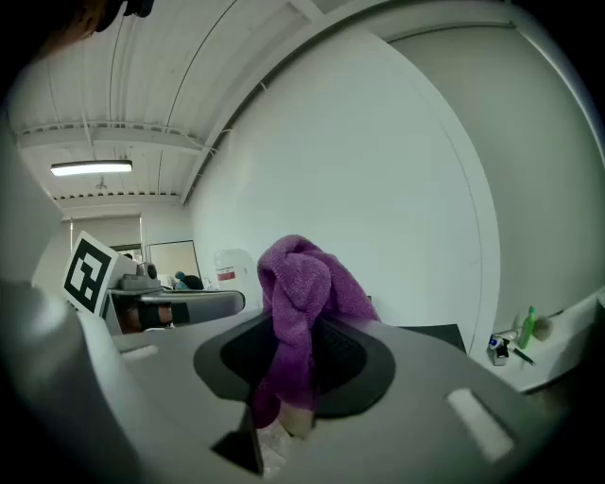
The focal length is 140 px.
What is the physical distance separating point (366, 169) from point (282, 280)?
0.702 m

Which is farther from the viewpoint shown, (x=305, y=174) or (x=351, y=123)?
(x=305, y=174)

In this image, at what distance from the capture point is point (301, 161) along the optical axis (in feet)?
2.689

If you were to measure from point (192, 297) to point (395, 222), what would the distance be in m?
0.694

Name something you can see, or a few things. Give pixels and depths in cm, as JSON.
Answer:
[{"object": "cloth", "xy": [301, 312], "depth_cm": 9.1}]

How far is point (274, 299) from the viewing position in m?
0.094

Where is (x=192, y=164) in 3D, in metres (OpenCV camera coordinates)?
(-1.779, -1.221, 1.802)

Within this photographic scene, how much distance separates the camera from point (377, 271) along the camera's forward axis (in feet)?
2.074

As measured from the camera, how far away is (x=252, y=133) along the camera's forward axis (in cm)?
107.9

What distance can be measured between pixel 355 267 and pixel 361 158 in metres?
0.541

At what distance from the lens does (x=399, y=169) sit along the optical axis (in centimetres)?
51.7

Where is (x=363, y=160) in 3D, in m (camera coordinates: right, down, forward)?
(0.291, -0.382, 0.605)

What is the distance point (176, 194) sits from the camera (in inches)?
98.31

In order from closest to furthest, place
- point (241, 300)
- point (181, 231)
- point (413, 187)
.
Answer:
point (241, 300), point (413, 187), point (181, 231)

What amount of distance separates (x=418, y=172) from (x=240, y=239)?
1.420m

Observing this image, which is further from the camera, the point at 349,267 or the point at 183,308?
the point at 349,267

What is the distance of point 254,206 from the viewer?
1.137 meters

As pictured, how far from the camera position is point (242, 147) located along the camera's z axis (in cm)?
118.6
